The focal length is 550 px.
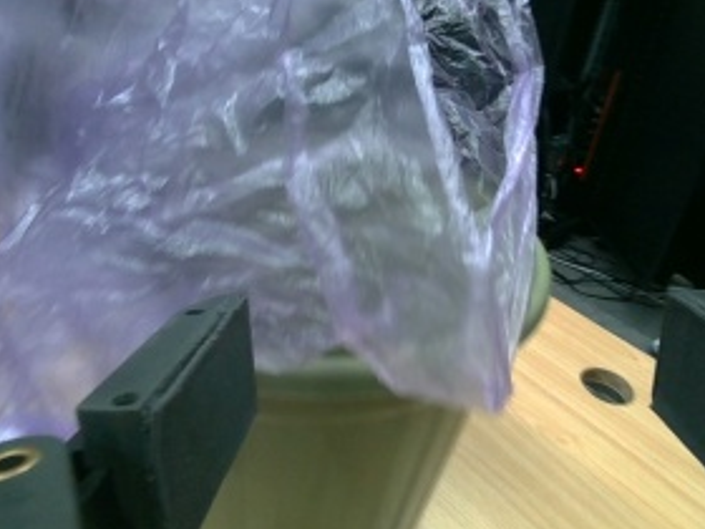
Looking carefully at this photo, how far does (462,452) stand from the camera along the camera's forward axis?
39.3 cm

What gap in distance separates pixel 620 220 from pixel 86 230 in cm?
204.8

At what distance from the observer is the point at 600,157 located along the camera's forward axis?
2.020 m

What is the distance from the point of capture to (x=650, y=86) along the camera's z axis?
5.669 feet

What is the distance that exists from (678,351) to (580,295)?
76.33 inches

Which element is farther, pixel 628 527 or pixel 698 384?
pixel 628 527

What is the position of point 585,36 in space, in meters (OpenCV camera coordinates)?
(0.832, -0.815, 1.892)

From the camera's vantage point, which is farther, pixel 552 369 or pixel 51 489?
pixel 552 369

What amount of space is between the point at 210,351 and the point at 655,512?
1.319 ft

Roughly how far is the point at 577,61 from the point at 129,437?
2.175m

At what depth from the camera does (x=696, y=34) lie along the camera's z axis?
1516 mm

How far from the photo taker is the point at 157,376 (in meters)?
0.070

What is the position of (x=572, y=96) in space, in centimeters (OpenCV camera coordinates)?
(80.7, -61.4, 194.4)

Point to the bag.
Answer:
(240, 190)

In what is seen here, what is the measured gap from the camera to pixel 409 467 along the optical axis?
0.224 meters

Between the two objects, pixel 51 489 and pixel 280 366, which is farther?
pixel 280 366

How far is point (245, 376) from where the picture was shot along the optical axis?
3.68 inches

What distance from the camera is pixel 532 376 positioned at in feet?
1.562
